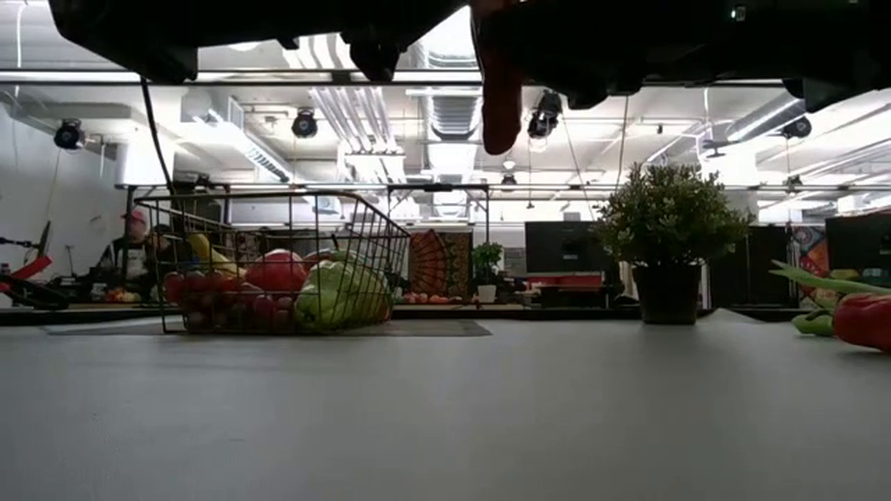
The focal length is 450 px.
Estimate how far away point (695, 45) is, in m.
0.253
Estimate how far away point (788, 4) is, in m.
0.244
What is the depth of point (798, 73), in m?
0.269
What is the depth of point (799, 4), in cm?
24.4
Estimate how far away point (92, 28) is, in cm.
28.7
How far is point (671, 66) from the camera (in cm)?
26.4
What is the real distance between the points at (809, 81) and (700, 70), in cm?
7.3
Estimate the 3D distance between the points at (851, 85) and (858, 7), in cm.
4.0
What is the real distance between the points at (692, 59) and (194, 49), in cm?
31.2
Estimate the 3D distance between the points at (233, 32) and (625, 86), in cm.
25.3
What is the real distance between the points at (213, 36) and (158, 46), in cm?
3.3
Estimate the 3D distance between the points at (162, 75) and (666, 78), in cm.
34.3
